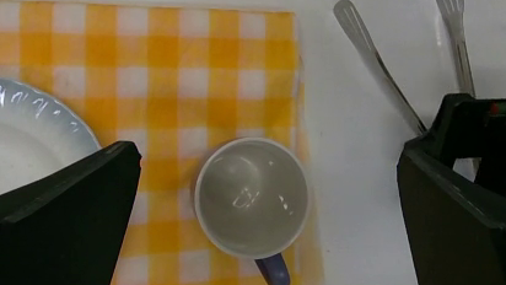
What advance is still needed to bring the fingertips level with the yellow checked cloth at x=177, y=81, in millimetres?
About 186 millimetres.

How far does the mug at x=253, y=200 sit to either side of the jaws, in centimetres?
2.0 centimetres left.

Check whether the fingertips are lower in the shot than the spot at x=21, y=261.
No.

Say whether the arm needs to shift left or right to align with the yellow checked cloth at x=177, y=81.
Left.

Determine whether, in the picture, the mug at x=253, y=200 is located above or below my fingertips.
Below.

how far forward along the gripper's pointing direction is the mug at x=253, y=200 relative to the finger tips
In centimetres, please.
About 10.3 centimetres.

